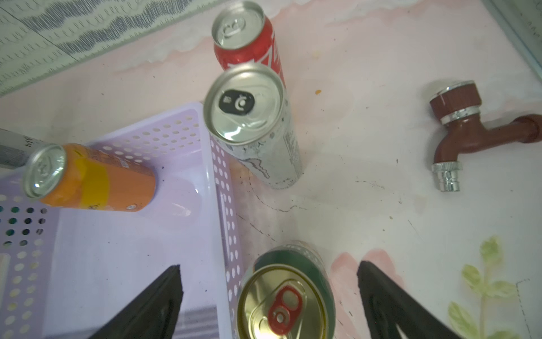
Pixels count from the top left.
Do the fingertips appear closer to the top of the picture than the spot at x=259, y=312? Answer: Yes.
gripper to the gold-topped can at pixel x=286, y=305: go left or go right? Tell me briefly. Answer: Right!
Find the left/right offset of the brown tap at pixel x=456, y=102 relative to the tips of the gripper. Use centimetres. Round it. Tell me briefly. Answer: Estimate: 19 centimeters to the right.
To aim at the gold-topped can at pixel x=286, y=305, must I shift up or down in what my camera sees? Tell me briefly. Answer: Shift down, then it points at the gold-topped can at pixel x=286, y=305.
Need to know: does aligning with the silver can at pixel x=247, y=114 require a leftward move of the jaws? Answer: yes
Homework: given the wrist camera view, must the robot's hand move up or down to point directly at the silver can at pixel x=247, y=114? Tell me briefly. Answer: Go up.
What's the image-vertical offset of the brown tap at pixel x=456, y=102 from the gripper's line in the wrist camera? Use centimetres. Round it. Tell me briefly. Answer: It's 5 centimeters up.
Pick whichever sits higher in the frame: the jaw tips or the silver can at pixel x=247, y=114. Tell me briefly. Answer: In the frame, the silver can at pixel x=247, y=114 appears higher than the jaw tips.
